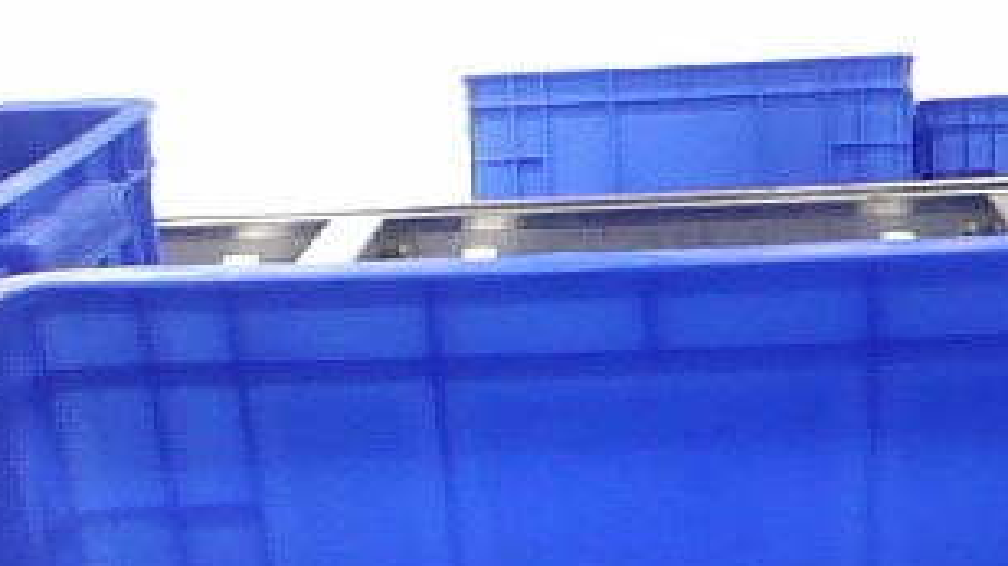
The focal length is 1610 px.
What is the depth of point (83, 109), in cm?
82.7
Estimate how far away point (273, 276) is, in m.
0.509
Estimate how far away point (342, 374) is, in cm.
51.8
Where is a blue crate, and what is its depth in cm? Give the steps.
Position in the image: (826, 119)
Endpoints: (471, 139), (909, 117)
Span in the image = sqrt((909 - 471)^2 + (139 - 117)^2) = 439 px
Actual span: about 41.9 cm
Distance = focal length * actual span / span in the image = 1610 * 41.9 / 439 = 153.7 cm
